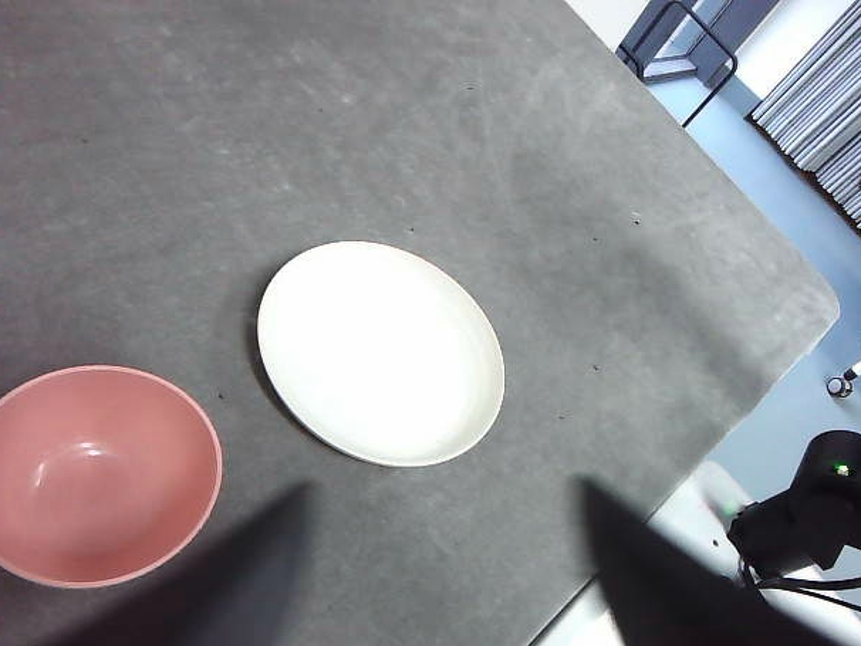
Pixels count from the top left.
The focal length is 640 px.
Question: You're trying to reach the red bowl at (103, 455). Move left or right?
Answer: left

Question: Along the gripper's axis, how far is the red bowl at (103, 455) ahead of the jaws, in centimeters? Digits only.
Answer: 23

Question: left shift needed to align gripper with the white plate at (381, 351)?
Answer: yes

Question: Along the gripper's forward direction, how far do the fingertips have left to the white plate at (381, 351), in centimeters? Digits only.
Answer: 37

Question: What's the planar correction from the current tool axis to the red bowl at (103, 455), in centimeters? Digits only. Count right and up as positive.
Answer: -20, -12

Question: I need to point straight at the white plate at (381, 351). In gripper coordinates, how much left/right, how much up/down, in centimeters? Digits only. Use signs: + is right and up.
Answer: -5, -11

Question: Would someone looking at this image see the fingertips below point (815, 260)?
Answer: yes

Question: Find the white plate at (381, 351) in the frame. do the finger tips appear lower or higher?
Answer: lower

